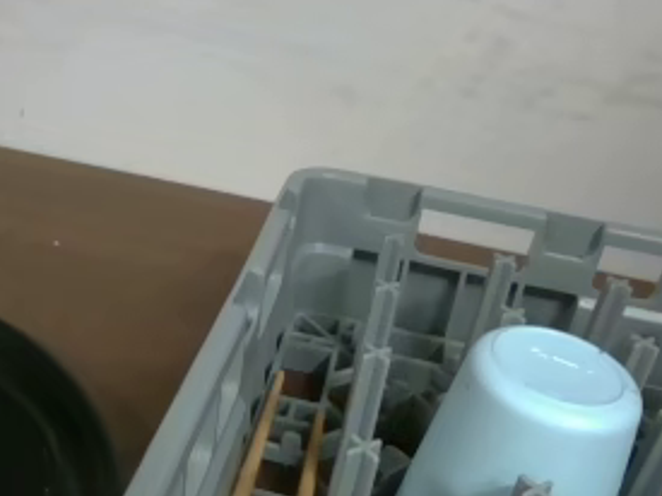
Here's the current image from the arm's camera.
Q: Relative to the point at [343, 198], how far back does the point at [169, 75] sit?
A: Roughly 17.8 centimeters.
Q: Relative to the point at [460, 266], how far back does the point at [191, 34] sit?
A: Roughly 14.9 centimeters.
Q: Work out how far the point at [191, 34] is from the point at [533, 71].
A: About 25.1 centimeters apart.
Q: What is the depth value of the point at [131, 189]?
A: 61.8 centimeters, roughly.
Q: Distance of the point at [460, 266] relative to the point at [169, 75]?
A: approx 29.5 centimeters
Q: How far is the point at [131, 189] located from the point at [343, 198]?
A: About 25.2 centimeters apart.
